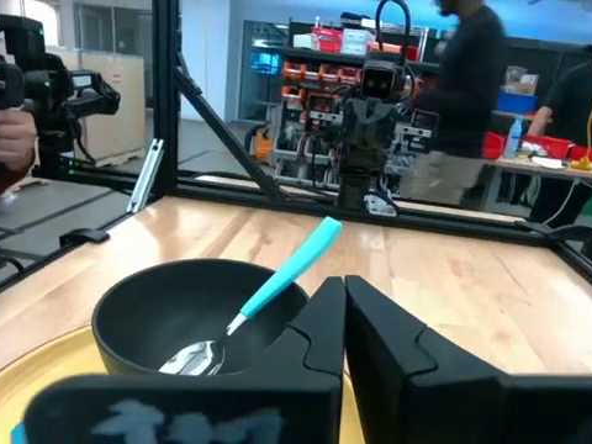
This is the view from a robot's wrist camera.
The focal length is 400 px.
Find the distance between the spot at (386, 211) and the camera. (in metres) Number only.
0.746
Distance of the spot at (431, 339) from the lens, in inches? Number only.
2.7
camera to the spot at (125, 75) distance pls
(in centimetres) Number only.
386.4
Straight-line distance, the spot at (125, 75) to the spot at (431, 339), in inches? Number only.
172.9
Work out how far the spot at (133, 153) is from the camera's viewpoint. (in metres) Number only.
4.050
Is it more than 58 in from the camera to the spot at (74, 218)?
yes
